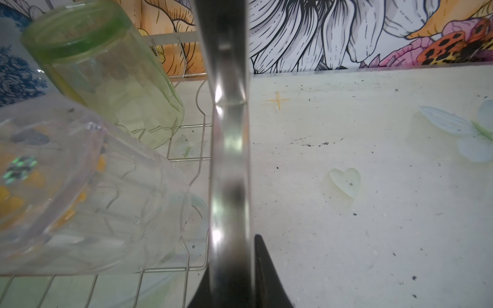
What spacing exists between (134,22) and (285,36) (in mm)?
227

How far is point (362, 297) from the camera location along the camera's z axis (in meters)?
0.15

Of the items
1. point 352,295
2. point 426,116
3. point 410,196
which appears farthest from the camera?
point 426,116

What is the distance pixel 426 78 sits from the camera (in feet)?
0.86

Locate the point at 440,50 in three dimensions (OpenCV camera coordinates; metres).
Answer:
(0.329, -0.148, 0.283)

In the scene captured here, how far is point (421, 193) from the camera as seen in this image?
18.5 centimetres

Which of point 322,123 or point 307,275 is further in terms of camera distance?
point 322,123

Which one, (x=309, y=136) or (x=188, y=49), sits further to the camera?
(x=188, y=49)

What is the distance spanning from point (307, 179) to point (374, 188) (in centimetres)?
7.1

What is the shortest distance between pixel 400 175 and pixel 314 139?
0.323ft

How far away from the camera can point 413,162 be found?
20.2cm

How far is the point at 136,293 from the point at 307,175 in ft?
0.67

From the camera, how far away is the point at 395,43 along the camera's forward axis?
0.27m

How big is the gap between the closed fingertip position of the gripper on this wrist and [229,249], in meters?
0.04

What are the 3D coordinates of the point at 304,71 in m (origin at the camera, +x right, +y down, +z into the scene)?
(0.116, -0.130, 0.315)

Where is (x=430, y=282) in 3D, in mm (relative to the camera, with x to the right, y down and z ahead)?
(165, 108, 150)

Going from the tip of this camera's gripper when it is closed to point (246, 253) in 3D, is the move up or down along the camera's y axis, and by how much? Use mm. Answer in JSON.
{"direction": "up", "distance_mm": 19}

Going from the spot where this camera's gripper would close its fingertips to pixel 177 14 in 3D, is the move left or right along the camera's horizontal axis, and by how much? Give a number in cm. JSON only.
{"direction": "left", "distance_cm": 8.8}

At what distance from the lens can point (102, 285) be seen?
165 mm

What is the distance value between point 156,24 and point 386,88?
354 millimetres

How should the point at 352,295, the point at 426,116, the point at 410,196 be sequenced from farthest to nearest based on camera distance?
the point at 426,116, the point at 410,196, the point at 352,295

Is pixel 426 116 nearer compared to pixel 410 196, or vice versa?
pixel 410 196

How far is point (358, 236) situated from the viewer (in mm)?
170

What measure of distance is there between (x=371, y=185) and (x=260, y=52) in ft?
0.78

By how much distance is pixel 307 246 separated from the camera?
6.64 inches

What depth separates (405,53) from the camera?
11.28 inches

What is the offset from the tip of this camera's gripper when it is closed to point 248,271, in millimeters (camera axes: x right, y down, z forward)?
(4, -13, -38)
